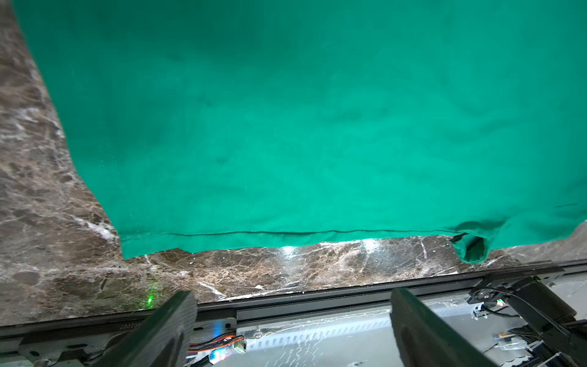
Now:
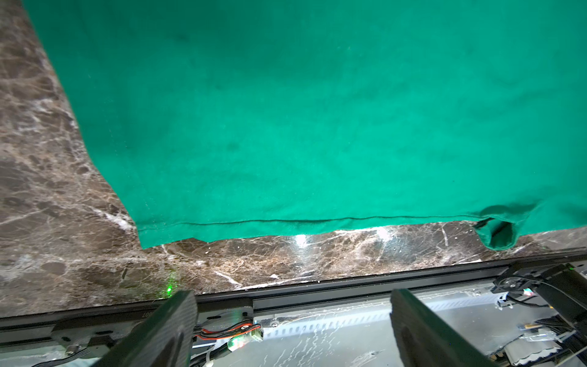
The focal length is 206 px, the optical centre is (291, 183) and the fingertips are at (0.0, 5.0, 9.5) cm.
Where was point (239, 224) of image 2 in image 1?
[225, 235]
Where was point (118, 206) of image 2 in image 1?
[101, 215]
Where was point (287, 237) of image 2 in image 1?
[273, 248]
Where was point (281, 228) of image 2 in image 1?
[267, 240]
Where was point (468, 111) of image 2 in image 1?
[443, 135]
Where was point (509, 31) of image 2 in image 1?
[478, 68]
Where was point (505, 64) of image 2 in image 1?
[475, 96]
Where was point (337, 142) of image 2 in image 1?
[322, 160]
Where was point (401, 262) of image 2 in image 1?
[383, 273]
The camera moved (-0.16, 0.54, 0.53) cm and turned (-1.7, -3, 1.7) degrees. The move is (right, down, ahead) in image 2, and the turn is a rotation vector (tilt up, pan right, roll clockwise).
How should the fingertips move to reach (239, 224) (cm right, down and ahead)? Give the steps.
In image 1: (225, 235)
Lens distortion: small
Corrected for the turn = (225, 235) rotated by (1.7, 3, -1.7) degrees = (239, 230)
Shift in y = 230 - 224 = 6 px, too small to triangulate
Estimated depth ~ 17.9 cm
Right of the camera ~ -4.5 cm
Down from the camera ~ 3.3 cm
Offset = (right, down, depth) - fingertips = (-4.5, 3.3, 17.9) - (0.0, 5.0, 9.5) = (-4.5, -1.7, 8.4) cm
Between the fingers? no
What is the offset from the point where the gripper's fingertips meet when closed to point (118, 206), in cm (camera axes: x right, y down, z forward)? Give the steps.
In image 1: (101, 215)
Lens distortion: small
Corrected for the turn = (101, 215) rotated by (1.7, 3, -1.7) degrees = (122, 213)
Shift in y = 213 - 206 = 7 px, too small to triangulate
Estimated depth ~ 15.2 cm
Right of the camera = (x - centre x) * depth / focal length = (118 - 291) * 15.2 / 206 = -12.8 cm
Down from the camera = (y - centre y) * depth / focal length = (206 - 183) * 15.2 / 206 = 1.7 cm
Offset = (right, down, depth) - fingertips = (-12.8, 1.7, 15.2) - (0.0, 5.0, 9.5) = (-12.8, -3.3, 5.7) cm
Between the fingers? no
